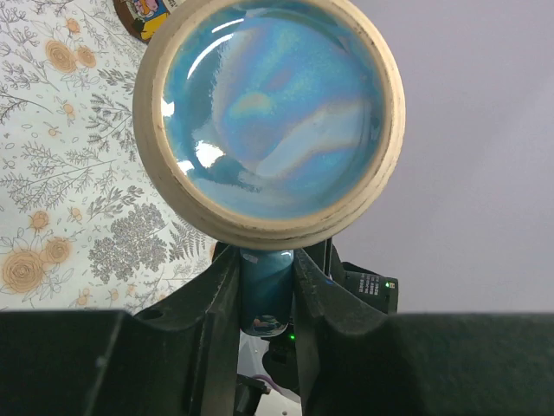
Need depth of the mug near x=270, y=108 from the camera. -> ~4.2 inches
